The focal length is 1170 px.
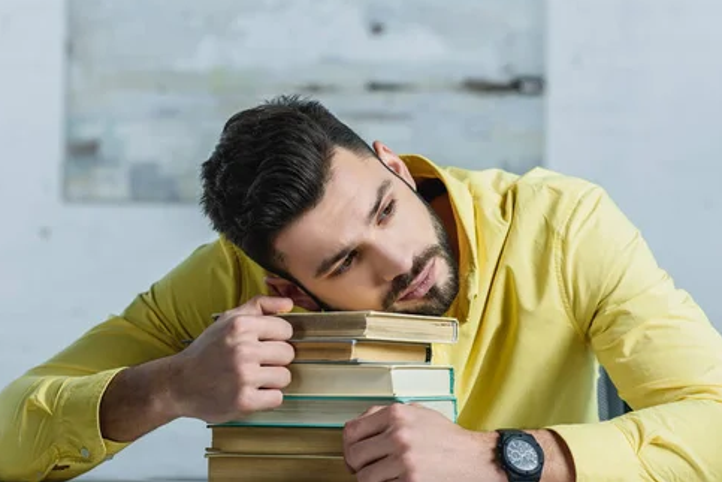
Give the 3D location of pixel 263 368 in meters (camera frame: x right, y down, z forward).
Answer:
(-0.11, 0.14, 1.29)

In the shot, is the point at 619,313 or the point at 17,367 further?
the point at 17,367

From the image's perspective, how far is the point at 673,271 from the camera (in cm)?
298

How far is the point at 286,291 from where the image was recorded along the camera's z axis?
5.40 ft

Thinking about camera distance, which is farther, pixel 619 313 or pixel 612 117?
pixel 612 117

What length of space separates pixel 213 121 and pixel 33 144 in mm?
488

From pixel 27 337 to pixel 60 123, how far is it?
572mm

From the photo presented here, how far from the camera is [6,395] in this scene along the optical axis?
5.18 ft

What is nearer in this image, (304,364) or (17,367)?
(304,364)

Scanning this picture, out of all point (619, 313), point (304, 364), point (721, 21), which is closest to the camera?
point (304, 364)

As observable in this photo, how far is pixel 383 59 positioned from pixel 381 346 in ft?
6.05

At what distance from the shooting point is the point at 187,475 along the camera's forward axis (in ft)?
9.79

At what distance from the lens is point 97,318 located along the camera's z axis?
3.05 m

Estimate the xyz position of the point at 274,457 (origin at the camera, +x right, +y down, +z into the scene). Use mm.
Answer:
(-98, 244, 1316)

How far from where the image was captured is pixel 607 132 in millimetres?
2986

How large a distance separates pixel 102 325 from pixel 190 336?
0.14m

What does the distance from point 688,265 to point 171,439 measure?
4.56 feet

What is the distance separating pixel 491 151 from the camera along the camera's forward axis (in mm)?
3003

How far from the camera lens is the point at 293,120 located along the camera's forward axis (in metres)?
1.57

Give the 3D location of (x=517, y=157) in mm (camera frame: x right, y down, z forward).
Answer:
(402, -213, 2997)

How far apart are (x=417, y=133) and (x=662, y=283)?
4.90ft

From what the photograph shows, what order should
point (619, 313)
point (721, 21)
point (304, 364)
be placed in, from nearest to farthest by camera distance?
point (304, 364)
point (619, 313)
point (721, 21)

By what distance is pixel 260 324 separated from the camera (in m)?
1.29
